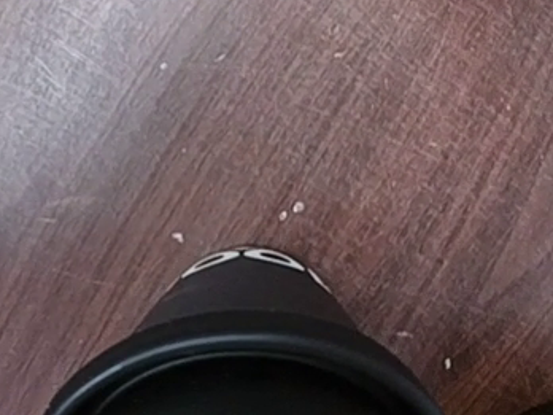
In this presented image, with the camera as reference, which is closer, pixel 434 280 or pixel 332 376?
pixel 332 376

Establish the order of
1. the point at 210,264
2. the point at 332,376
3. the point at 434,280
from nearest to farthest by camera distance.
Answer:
the point at 332,376 → the point at 210,264 → the point at 434,280

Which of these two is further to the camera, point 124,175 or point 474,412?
point 474,412

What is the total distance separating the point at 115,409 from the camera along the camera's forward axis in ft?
0.27

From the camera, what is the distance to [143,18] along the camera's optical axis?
0.583ft

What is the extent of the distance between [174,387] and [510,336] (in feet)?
0.57

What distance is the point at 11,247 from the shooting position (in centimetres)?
19.0

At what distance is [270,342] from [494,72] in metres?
0.15

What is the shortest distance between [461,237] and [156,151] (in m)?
0.12

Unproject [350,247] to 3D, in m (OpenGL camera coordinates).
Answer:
(0.027, -0.014, -0.197)

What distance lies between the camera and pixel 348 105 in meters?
0.19

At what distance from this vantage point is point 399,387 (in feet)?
0.28

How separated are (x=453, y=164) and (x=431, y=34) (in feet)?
0.16

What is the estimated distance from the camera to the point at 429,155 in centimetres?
19.2

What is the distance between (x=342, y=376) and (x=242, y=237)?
112 millimetres

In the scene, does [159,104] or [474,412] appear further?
[474,412]

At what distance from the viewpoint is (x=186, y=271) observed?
18.9 cm

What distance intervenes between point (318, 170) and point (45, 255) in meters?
0.11

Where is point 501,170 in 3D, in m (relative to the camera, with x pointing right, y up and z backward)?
(0.086, 0.015, -0.194)

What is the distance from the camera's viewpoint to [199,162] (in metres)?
0.19

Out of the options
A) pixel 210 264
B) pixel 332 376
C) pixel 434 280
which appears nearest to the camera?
pixel 332 376

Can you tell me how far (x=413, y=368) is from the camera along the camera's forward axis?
20.8 centimetres

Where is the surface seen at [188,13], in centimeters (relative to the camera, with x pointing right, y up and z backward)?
(-3.0, 6.8, -17.9)
